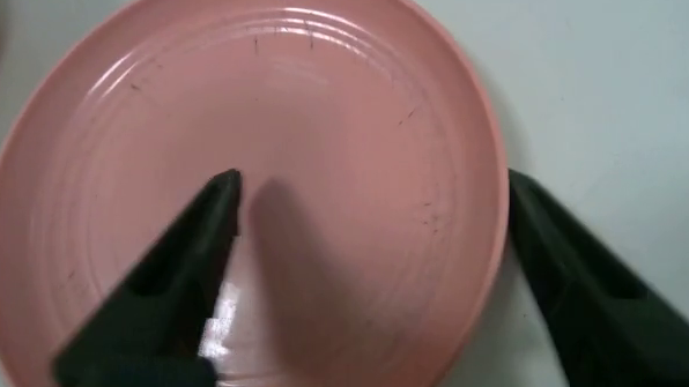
**Question:** Distance of the spot at pixel (108, 81) from the lens?
**Answer:** 15.6 cm

**Question:** Determine whether the spot at pixel (50, 201) is positioned farther from the camera than the spot at pixel (478, 16). Write 1 for yes and 0 for no.
**Answer:** 0

**Question:** Range to the spot at pixel (390, 110)?
**Answer:** 14.9 cm

**Question:** From the camera, how far is the spot at pixel (556, 149)?
**Answer:** 15.1 cm

**Question:** Depth estimate for the spot at pixel (191, 80), please.
**Answer:** 15.8 cm

